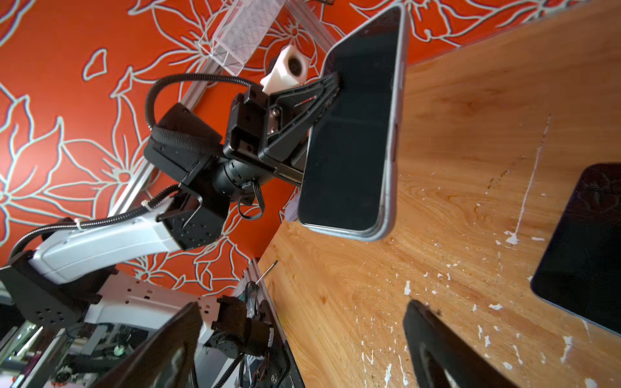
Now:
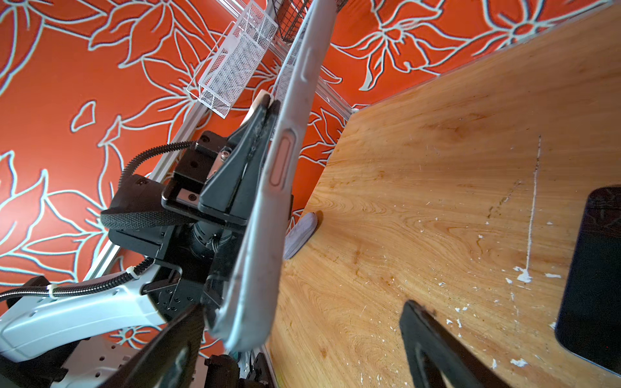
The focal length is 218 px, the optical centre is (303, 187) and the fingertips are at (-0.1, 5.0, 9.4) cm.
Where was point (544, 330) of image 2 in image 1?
[521, 282]
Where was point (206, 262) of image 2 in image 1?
[224, 197]
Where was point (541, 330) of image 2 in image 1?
[519, 282]
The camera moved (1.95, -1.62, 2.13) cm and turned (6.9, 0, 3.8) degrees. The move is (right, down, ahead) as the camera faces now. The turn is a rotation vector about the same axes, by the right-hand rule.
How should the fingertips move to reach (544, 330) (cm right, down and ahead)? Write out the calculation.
Same point in image 1: (521, 282)
Lens distortion: small
Corrected for the turn = (521, 282) rotated by (-6.9, 0, -3.8) degrees = (541, 299)
Disparity in y = 299 − 330 = -31 px
Pixels from centre = 299 − 187 = 112 px
Depth = (focal length × move down − pixels from centre × move ahead) / disparity = (218 × (-1.62) − 112 × 2.13) / (-31) = (-353.16 − 238.56) / (-31) = -591.72 / (-31) = 19.1 cm
Right of the camera ≈ 21.2 cm
Down from the camera ≈ 11.8 cm
From the fingertips = (right, down, depth) − fingertips = (21.2, 11.8, 19.1) − (-0.1, 5.0, 9.4) = (21.3, 6.8, 9.7) cm
Would closing now pinch that exact spot? no
